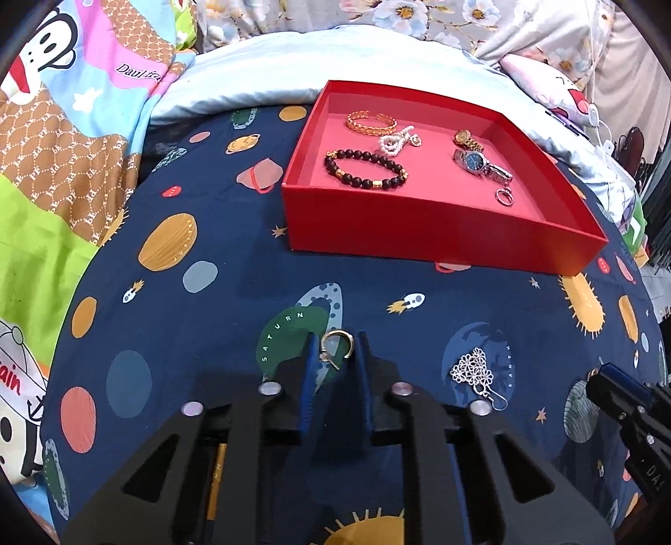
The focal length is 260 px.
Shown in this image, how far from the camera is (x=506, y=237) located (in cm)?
12.8

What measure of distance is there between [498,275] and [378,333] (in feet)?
0.311

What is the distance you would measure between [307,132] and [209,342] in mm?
146

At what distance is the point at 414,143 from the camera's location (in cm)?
24.5

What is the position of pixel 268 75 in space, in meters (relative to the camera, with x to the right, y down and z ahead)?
(-0.104, -0.304, 0.302)

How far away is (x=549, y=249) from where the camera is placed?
0.131m

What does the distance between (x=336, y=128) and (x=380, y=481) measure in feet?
1.024

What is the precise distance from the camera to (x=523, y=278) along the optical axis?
0.149 meters

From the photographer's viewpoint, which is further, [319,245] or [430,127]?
[430,127]

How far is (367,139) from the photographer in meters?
0.247

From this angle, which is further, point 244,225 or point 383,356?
point 244,225

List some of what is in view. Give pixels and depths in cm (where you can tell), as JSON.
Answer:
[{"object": "silver flower earring", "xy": [476, 370], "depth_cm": 11.8}, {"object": "gold hoop earring", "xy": [337, 348]}, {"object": "gold watch", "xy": [468, 140], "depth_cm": 24.7}, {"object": "silver watch", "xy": [482, 166], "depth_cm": 21.5}, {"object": "gold bangle", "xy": [371, 120]}, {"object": "pale blue pillow", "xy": [260, 75], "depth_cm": 30.3}]

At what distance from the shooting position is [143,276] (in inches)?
5.68

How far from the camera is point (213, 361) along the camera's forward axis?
11.8 cm

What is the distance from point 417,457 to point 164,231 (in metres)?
0.210

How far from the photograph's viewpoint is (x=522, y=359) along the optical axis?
0.120 m

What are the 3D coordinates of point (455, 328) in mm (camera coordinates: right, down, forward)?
(67, 31, 132)

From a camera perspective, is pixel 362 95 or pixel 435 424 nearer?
pixel 435 424
